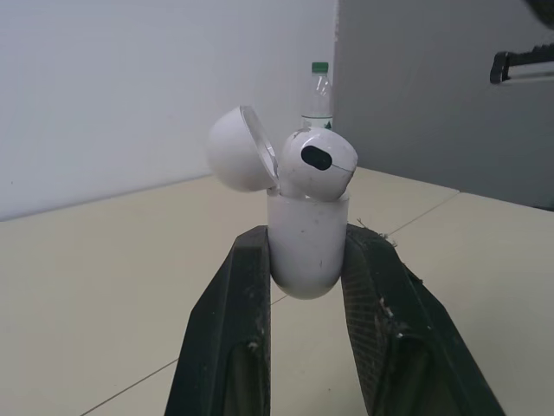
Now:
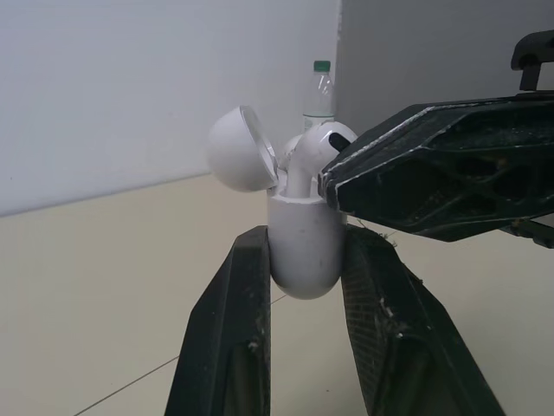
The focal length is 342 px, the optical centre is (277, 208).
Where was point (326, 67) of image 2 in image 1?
[324, 68]
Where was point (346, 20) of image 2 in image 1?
[344, 21]
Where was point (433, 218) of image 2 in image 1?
moved
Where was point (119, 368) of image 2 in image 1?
[121, 370]
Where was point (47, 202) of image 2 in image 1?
[46, 205]
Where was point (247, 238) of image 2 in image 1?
on the gripper
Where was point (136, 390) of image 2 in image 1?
[138, 392]
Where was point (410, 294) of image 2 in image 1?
on the gripper
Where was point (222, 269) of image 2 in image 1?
on the gripper
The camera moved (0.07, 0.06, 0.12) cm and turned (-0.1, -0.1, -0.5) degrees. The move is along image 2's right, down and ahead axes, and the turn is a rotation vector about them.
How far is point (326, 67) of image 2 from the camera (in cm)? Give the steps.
In image 1: (324, 68)
Lens distortion: small
With the camera's turn undone = (324, 68) rotated by (0.1, 0.1, 0.5) degrees = (326, 68)
Shift in y = 68 − 67 = 1 px, too small to triangulate
Depth ≈ 68.6 cm
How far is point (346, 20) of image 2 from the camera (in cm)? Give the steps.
In image 1: (344, 21)
Lens distortion: small
With the camera's turn undone = (344, 21) rotated by (0.1, 0.1, 0.5) degrees = (346, 21)
Shift in y = 21 − 20 = 1 px, too small to triangulate
Depth ≈ 84.2 cm
